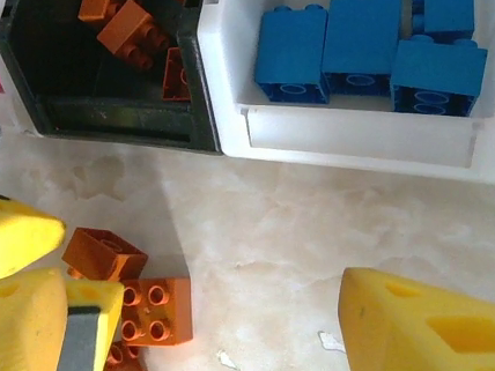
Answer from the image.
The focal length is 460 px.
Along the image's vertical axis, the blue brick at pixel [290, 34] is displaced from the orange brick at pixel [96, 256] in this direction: up.
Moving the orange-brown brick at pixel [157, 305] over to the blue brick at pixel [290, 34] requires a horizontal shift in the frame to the right.
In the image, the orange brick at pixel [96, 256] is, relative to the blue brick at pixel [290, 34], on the left.
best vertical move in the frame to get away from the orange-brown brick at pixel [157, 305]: up
